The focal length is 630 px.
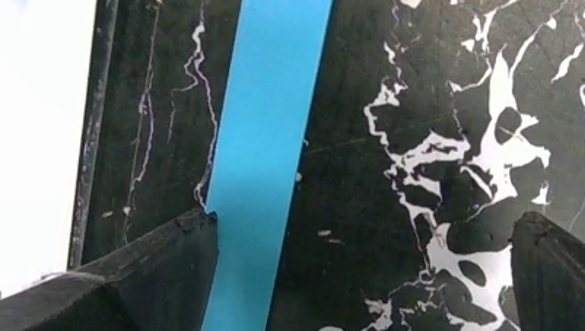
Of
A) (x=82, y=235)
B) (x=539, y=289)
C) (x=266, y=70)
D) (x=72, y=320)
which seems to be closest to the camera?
(x=72, y=320)

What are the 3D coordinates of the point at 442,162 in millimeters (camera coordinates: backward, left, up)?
(-168, -41, 1)

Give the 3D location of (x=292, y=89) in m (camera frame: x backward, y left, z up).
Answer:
(-0.156, -0.001, 0.018)

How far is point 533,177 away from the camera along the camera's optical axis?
166 mm

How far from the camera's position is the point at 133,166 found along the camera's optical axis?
0.178 metres

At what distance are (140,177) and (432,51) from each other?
8.5 centimetres

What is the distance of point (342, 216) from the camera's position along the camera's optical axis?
0.574 ft

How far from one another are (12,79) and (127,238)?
0.166ft

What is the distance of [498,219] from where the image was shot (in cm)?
17.0

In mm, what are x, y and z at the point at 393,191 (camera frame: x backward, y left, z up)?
(-172, -28, -7)

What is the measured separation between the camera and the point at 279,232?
168 millimetres

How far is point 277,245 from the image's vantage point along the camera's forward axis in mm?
170

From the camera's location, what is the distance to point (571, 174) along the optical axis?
0.164m

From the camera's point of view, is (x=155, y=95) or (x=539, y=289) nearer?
(x=539, y=289)

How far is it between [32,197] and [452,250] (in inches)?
4.49

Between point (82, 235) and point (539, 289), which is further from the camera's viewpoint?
point (82, 235)

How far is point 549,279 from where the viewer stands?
108 millimetres

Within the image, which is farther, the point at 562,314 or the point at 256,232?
the point at 256,232

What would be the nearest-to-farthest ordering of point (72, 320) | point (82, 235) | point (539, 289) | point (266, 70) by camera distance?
point (72, 320)
point (539, 289)
point (266, 70)
point (82, 235)

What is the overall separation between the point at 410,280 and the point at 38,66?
0.113 meters

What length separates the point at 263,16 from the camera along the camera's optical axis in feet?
0.500

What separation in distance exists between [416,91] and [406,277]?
53mm
